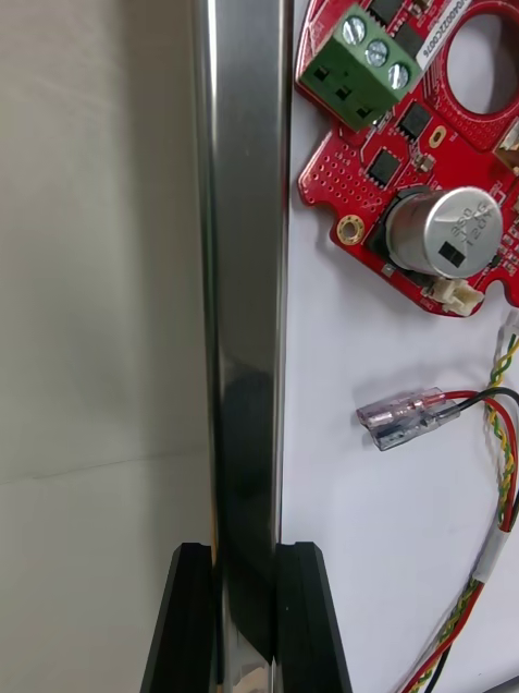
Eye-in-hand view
(1) Find the depth of the point at [96, 45].
Solution: 86 millimeters
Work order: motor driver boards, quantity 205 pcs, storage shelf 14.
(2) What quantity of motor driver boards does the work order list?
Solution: 205 pcs
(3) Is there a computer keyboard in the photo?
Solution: No, there is no computer keyboard in the photo.
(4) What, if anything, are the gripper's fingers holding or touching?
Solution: The gripper's fingers are closed on the shiny metal edge that runs up the middle of the photo.
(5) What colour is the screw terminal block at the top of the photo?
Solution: Green
(6) Estimate the true distance between the round red circuit board seen at [336, 178] and the point at [119, 196].
Solution: 52 millimeters
(7) Along the viewing direction, how far away is the round red circuit board seen at [336, 178]?
Solution: 106 millimeters
